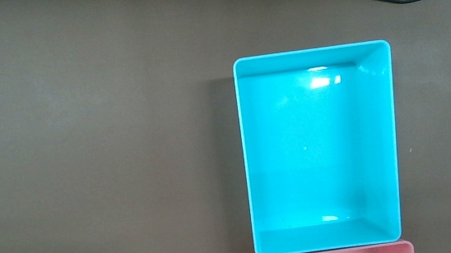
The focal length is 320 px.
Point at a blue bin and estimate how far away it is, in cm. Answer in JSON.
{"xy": [316, 107], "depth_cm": 58.1}
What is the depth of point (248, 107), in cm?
58.2
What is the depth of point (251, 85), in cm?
57.7
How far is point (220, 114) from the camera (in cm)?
58.4
